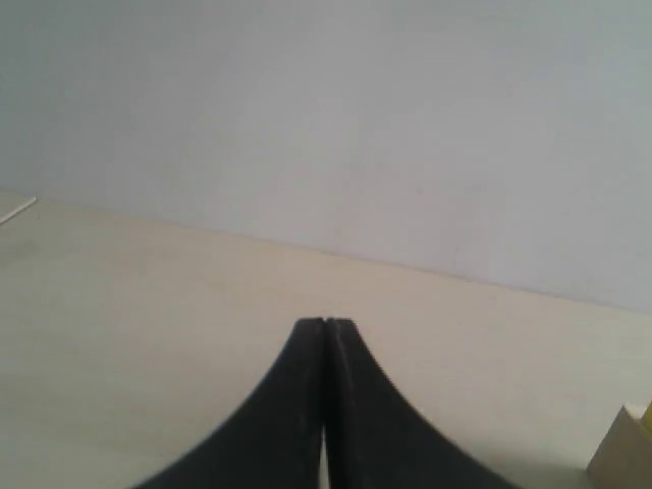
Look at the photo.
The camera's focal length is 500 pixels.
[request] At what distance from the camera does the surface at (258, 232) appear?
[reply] ~71 centimeters
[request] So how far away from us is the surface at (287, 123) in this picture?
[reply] ~65 centimeters
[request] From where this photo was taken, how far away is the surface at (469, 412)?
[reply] ~48 centimeters
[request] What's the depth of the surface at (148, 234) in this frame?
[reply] ~67 centimeters
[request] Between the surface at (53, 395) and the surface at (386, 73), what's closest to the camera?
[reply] the surface at (53, 395)
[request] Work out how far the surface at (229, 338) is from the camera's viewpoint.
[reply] ~51 centimeters
